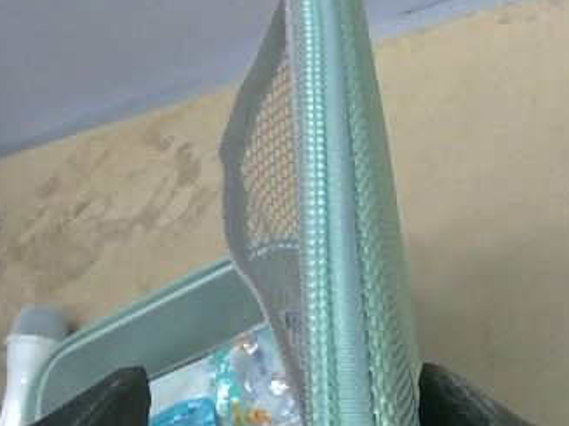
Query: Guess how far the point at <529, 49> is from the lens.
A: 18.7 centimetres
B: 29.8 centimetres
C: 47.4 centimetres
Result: C
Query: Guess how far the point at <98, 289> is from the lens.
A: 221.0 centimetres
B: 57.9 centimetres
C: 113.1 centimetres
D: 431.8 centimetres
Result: B
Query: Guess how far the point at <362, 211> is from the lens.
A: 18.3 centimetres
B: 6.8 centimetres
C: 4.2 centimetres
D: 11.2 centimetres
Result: D
